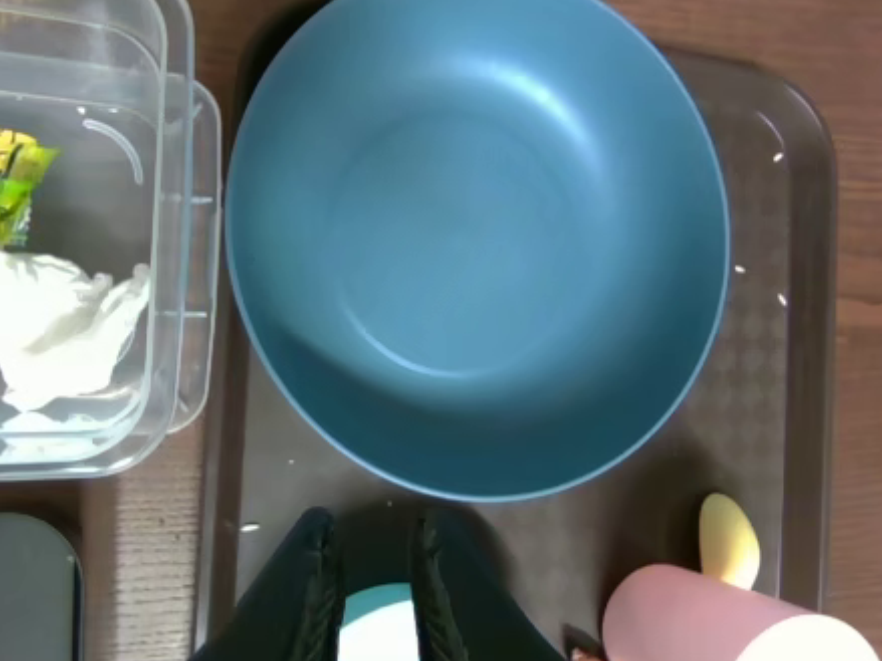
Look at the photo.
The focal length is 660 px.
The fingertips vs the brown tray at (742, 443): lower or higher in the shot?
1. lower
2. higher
1. lower
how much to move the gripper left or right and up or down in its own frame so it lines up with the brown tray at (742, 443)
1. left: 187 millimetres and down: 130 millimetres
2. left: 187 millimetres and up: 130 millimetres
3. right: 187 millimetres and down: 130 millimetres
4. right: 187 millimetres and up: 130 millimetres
3. right: 187 millimetres and down: 130 millimetres
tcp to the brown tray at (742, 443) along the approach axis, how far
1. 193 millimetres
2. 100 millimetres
1. 193 millimetres
